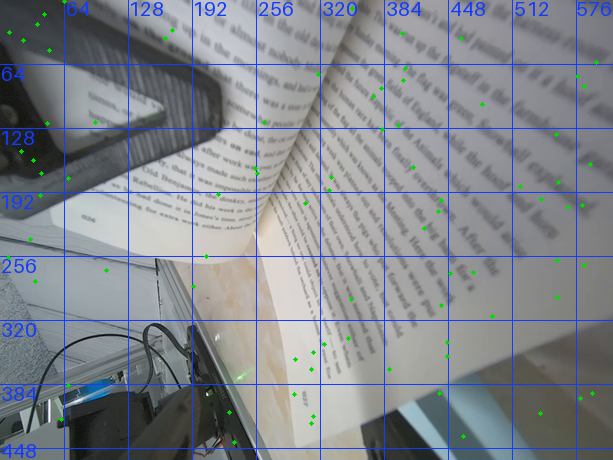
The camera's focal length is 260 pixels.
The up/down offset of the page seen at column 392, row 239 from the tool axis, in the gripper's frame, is 4.4cm up.
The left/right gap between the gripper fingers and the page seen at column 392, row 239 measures 4.2cm right.
